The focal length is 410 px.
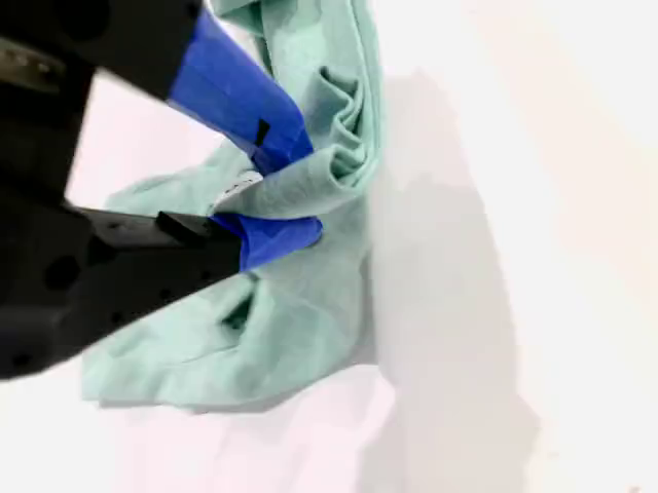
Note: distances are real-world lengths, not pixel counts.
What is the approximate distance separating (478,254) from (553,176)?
0.124 feet

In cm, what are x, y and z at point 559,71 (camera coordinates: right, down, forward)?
(8.5, -6.7, 14.9)

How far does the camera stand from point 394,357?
15.8cm

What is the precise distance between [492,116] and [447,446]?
125mm

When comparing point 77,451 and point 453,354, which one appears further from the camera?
point 77,451

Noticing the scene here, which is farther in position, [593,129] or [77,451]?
[77,451]

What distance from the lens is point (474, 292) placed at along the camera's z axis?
14.8 centimetres

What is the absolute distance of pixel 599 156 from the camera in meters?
0.14

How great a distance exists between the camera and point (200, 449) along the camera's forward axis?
18.3 centimetres

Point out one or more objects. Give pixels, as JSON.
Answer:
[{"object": "tshirt", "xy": [299, 276]}]

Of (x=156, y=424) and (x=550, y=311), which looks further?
(x=156, y=424)

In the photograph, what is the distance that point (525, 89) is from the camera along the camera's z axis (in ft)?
0.51

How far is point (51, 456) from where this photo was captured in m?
0.22

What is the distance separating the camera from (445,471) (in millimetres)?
139

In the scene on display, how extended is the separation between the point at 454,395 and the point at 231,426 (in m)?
0.10

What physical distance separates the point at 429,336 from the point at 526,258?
1.77 inches

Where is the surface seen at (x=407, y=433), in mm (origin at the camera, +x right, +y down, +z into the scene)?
(28, 67, 149)

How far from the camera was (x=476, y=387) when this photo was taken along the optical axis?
141mm
